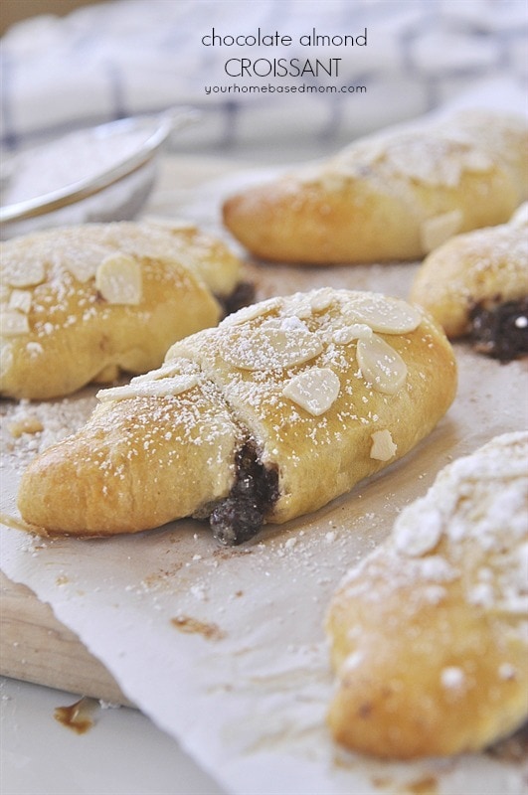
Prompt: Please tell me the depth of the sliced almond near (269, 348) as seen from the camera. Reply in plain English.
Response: The depth at the sliced almond near (269, 348) is 29.5 centimetres.

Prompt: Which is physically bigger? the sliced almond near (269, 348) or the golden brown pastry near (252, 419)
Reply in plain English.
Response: Judging true size, the larger of the sliced almond near (269, 348) and the golden brown pastry near (252, 419) is the golden brown pastry.

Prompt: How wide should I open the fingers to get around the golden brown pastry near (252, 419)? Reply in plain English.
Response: The real width of the golden brown pastry near (252, 419) is roughly 4.2 centimetres.

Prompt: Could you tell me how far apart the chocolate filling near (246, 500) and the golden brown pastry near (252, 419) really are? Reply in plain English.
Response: The distance separating the chocolate filling near (246, 500) and the golden brown pastry near (252, 419) is roughly 1.7 centimetres.

